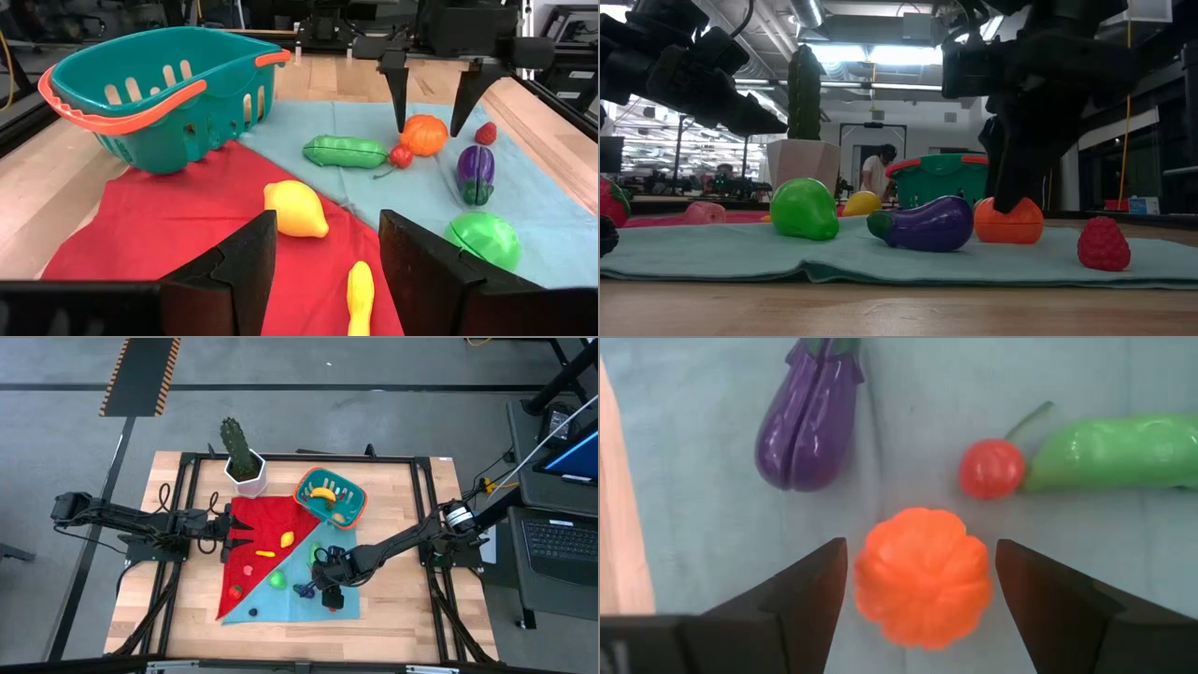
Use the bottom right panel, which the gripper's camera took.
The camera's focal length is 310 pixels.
lateral/vertical alignment correction for the light-blue cloth located at (693, 506)
No need to be exact.

Left 102 mm, up 8 mm.

how much to move the arm left or right and up or down so it lines up with the green pod located at (1118, 452)
No need to be exact.

Right 65 mm, up 37 mm.

Across and up/down, how far is the purple eggplant located at (808, 418) from where the TCP is pointing? No need to be exact.

Left 41 mm, up 48 mm.

Work out where to send the fingers, relative to themselves, to reach the small red fruit located at (992, 468). No need to be exact.

Right 24 mm, up 29 mm, forward 13 mm.

How far to go forward till I'm level with the green pod located at (1118, 452)? No need to be exact.

8 mm.

How far forward must the end effector still travel before its fingertips draw even with the light-blue cloth located at (693, 506)? No need to be exact.

30 mm.

How far apart sideways are the gripper tips and the orange toy fruit located at (922, 575), and in what direction? No need to be exact.

Left 3 mm.

